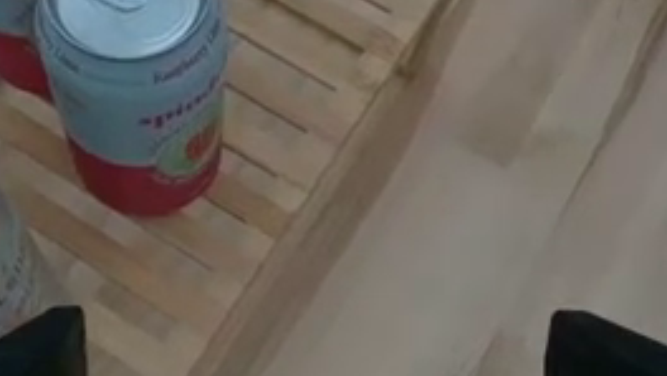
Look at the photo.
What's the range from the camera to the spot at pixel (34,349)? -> 3.4 inches
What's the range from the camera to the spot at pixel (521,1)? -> 25.1 inches
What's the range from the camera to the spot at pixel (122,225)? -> 13.8 inches
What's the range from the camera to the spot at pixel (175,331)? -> 13.2 inches
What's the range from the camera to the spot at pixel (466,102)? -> 23.5 inches
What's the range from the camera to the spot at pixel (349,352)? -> 20.3 inches
